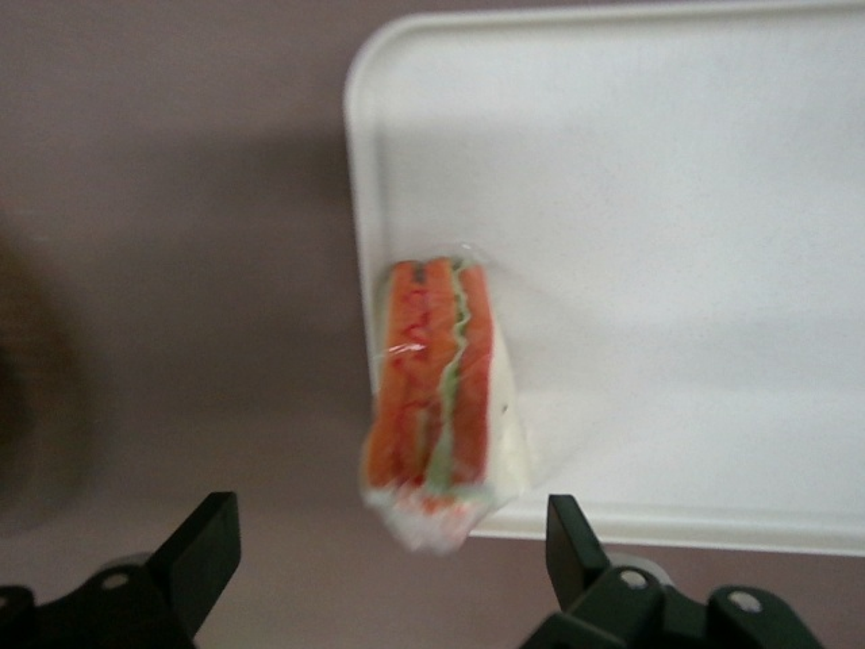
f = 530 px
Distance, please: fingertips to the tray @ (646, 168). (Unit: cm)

Approximately 17.1 centimetres

